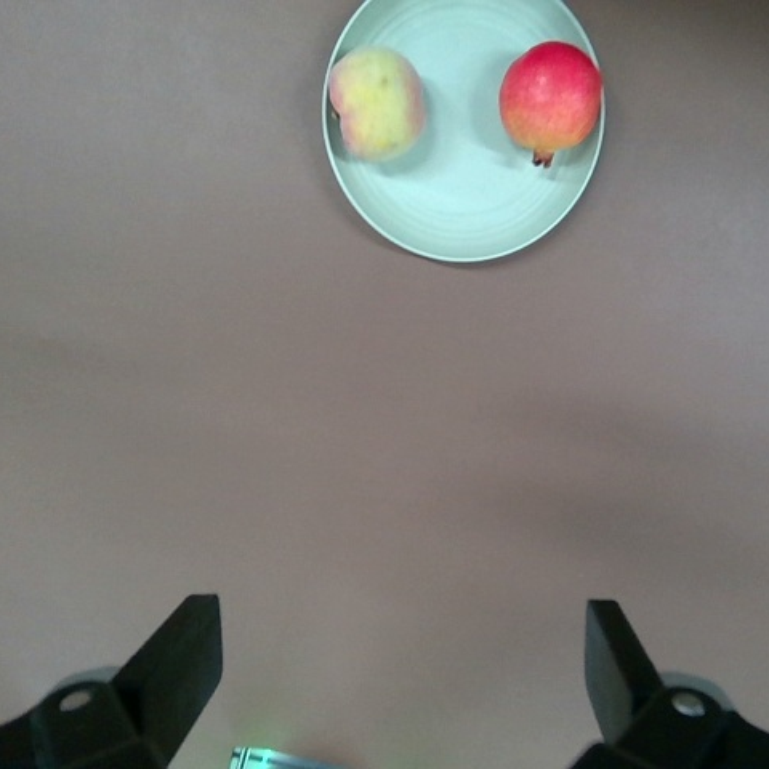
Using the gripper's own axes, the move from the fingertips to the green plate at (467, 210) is 30 mm right, 167 mm up and 392 mm forward.
